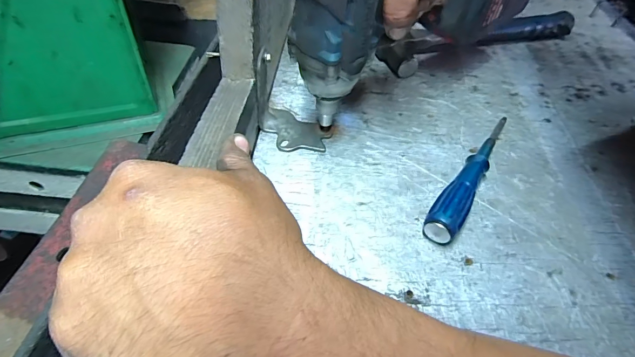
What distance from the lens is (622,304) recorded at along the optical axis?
0.896 feet

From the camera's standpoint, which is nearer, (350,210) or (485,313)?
(485,313)

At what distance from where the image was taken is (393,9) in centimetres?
27.3

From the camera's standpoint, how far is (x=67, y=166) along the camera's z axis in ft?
1.394

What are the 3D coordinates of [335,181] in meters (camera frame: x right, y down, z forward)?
(0.017, 0.003, 0.332)

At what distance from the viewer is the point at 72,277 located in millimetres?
140

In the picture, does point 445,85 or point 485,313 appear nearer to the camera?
point 485,313

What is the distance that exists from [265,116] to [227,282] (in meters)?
0.256

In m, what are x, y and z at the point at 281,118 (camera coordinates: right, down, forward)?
(-0.038, -0.063, 0.377)

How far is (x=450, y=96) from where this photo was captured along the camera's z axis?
43.8cm

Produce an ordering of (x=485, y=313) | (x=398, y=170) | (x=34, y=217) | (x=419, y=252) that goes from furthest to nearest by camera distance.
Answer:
(x=34, y=217) → (x=398, y=170) → (x=419, y=252) → (x=485, y=313)

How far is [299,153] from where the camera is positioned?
13.81 inches

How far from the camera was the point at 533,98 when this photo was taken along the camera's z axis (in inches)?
17.80

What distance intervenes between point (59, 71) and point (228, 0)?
0.854ft

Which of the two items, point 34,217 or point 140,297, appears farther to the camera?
point 34,217

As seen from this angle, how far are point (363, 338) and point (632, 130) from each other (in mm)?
471

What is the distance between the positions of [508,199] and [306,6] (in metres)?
0.248

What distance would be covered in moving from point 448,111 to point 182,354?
37.7 centimetres

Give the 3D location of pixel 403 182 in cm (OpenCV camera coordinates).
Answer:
(8.1, 0.4, 33.8)

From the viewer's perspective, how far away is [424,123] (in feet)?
1.311

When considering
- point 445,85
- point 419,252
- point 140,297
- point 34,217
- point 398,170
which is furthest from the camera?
point 34,217

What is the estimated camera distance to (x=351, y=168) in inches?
13.57

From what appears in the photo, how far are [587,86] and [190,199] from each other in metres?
0.547
